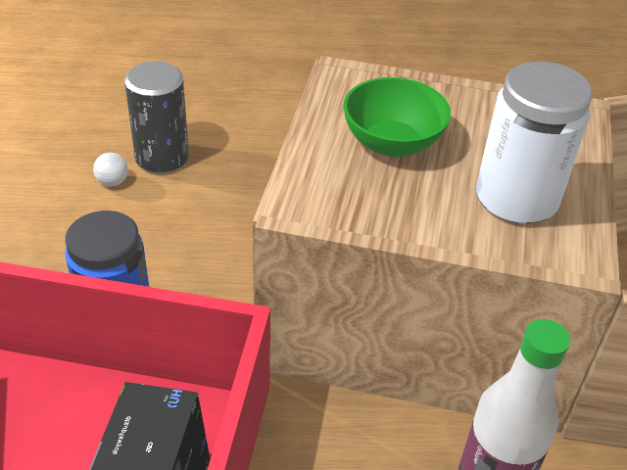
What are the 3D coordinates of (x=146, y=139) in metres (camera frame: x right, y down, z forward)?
(-0.195, -0.111, 0.986)

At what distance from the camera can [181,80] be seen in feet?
3.154

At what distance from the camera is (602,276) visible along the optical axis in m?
0.668

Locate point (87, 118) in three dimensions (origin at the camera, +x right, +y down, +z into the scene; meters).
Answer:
(-0.293, -0.150, 1.096)

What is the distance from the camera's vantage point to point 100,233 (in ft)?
2.485

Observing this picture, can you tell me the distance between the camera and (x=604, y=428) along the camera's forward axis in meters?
0.765

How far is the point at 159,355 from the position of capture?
2.577 feet

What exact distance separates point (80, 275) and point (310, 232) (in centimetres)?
21.2

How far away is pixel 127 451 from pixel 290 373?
0.217m

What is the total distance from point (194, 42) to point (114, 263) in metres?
0.580

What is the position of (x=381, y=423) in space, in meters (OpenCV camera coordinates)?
(0.063, 0.176, 0.789)

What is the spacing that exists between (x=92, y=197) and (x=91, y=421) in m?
0.311

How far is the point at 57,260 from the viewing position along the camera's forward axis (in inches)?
36.09

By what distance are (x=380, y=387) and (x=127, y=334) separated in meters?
0.241

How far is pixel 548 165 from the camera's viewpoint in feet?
2.154

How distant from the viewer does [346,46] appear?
1246 millimetres

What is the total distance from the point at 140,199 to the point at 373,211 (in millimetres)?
380

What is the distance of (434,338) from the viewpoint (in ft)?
2.417
